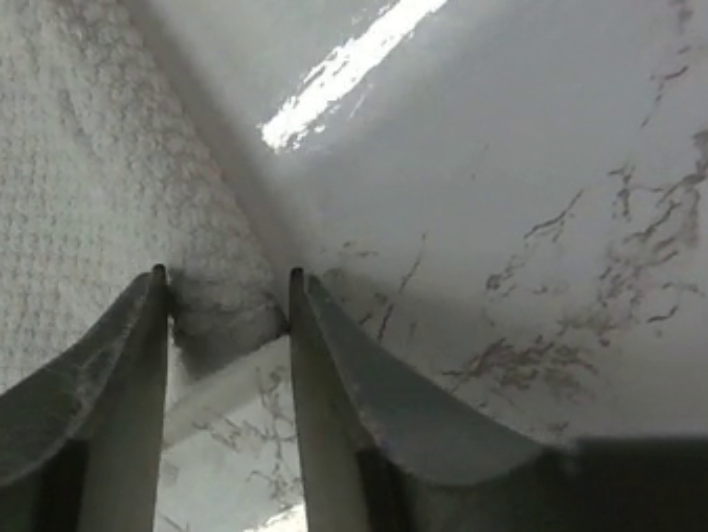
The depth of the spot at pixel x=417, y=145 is 0.137 m.
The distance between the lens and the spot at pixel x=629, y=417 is 0.131 m.
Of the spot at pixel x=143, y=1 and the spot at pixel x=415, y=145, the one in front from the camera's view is the spot at pixel x=415, y=145.
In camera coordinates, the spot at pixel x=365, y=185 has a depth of 0.143 m.
